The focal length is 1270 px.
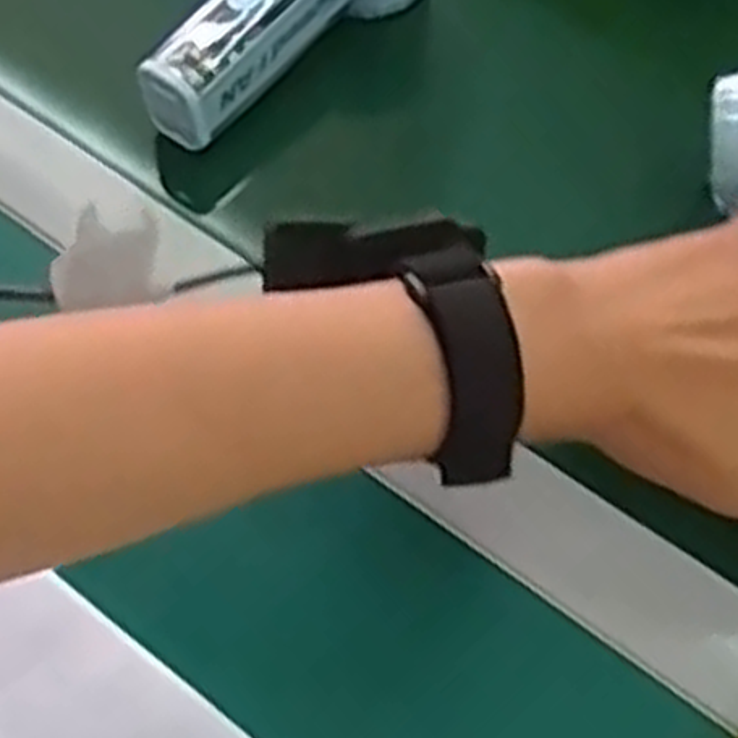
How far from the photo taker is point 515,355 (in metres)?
0.355

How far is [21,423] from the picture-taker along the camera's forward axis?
11.66 inches

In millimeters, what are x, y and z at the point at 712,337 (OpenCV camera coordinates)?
(99, -9, 368)

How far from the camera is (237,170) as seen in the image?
539 mm

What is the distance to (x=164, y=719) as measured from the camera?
0.361 meters

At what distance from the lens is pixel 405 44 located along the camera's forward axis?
572mm

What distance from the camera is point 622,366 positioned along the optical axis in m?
0.363

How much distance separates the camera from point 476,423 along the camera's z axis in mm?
352

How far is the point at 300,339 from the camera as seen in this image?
326mm

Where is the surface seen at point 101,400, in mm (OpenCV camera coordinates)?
(-65, 8, 305)

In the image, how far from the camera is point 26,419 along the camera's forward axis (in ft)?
0.973

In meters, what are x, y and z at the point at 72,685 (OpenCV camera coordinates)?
(-0.087, 0.092, 0.371)
